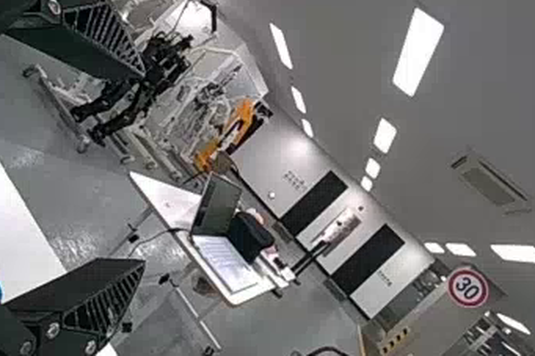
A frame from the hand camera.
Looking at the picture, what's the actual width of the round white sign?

About 0.47m across.

